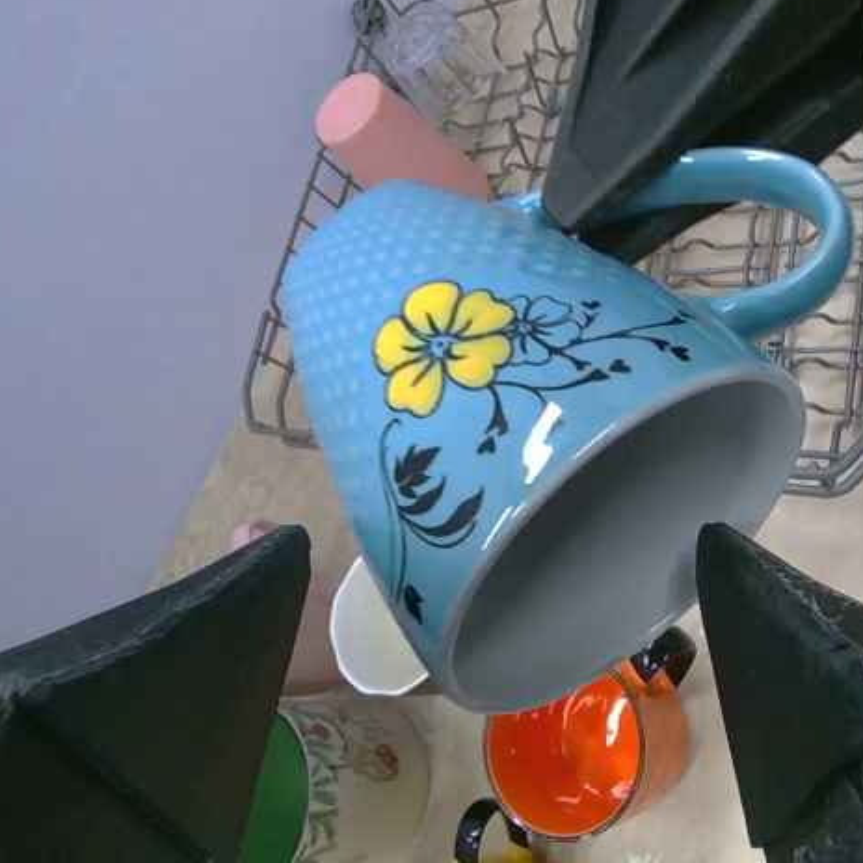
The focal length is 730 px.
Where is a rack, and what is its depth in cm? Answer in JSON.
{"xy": [849, 350], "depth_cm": 42.8}
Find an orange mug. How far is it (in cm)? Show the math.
Pixel: (579, 761)
Edge pixels: (497, 798), (682, 707)
Apparent size = √((682 − 497)² + (798 − 707)²) = 206 px
Real size ≈ 10.9 cm
Depth = focal length × real size / apparent size = 730 × 10.9 / 206 = 38.6 cm
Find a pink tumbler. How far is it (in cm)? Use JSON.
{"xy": [376, 132], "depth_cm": 51.1}
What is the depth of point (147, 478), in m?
0.643
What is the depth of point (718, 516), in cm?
15.4
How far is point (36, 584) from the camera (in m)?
0.598
